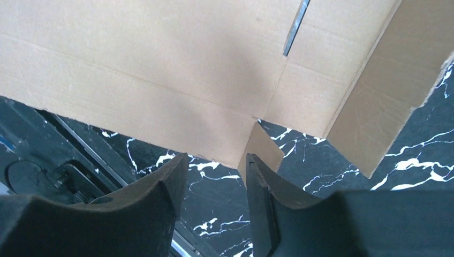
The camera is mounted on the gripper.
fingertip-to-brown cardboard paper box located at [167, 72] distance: 0.101 m
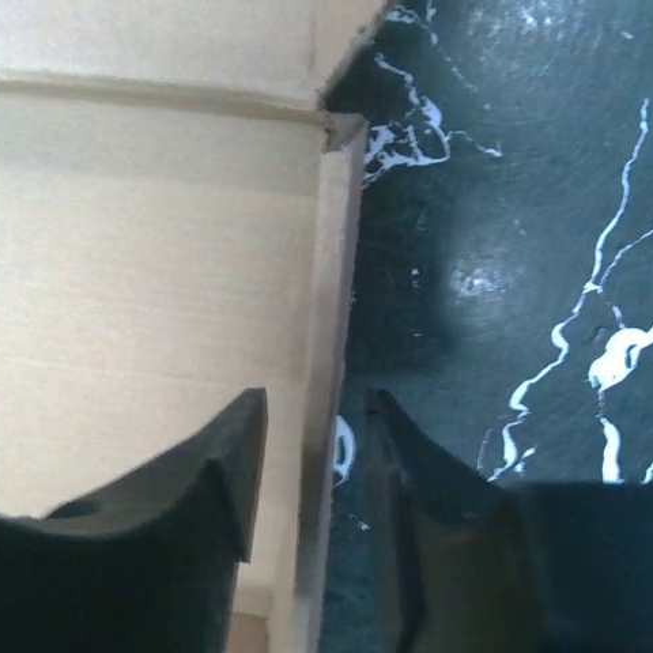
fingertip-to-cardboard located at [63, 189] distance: 0.092 m
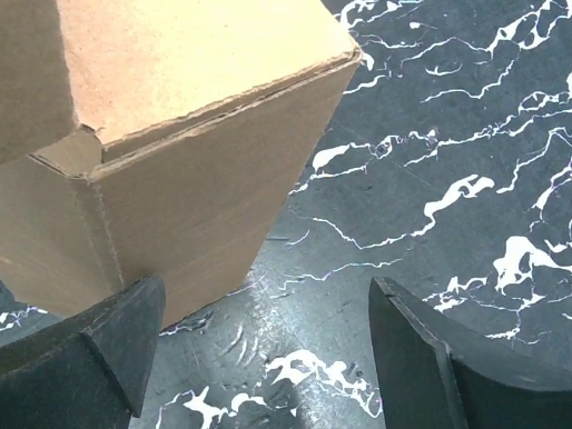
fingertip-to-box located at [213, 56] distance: 0.076 m
